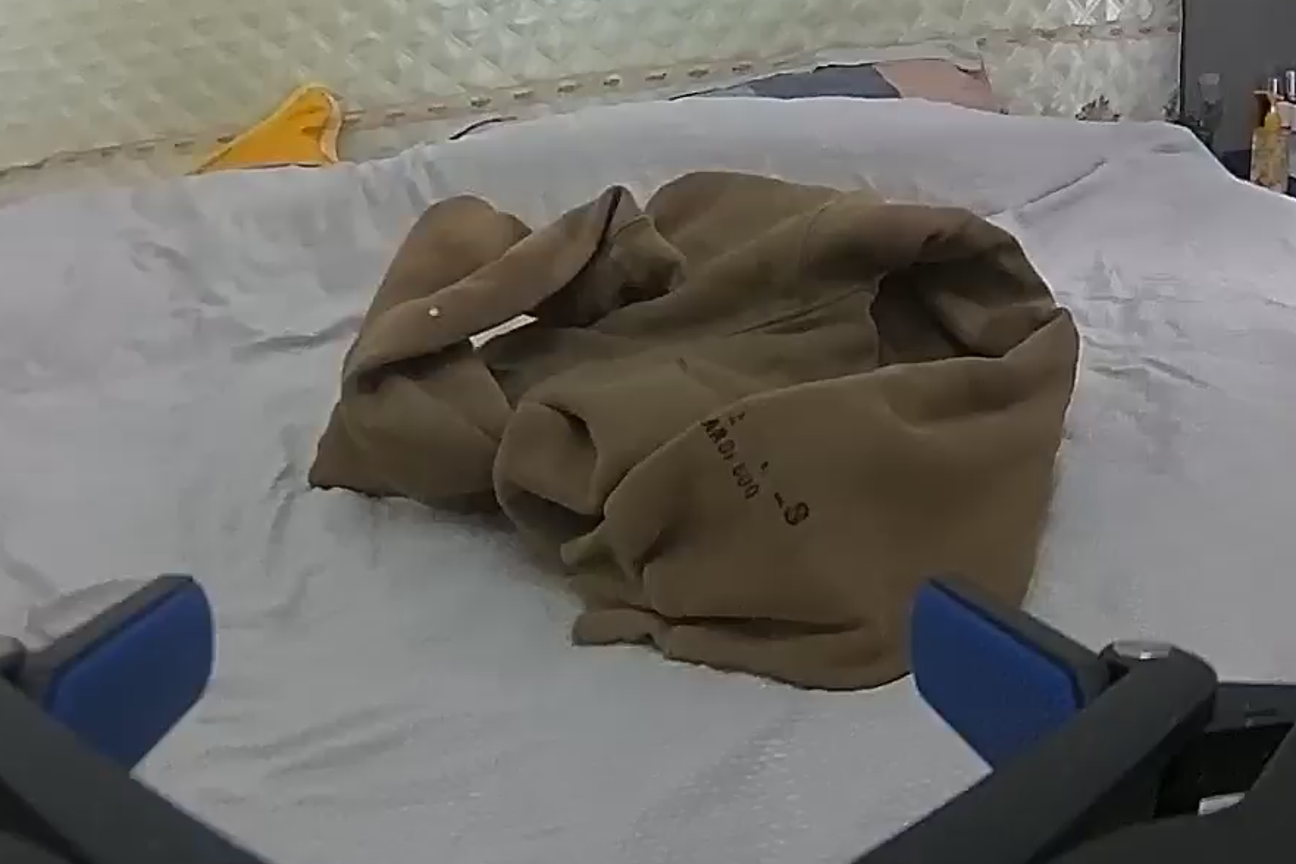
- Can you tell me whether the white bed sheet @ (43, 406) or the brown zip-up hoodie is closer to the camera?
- the brown zip-up hoodie
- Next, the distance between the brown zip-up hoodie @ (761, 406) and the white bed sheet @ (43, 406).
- approx. 71 centimeters
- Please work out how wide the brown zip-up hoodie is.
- approx. 48 centimeters
